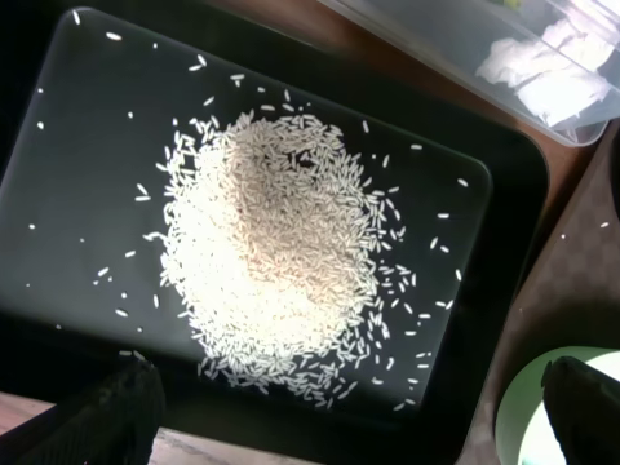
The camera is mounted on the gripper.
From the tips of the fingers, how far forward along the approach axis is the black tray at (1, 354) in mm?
82 mm or so.
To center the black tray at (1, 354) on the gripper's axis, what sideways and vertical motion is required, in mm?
It's 166 mm to the left and 67 mm down.
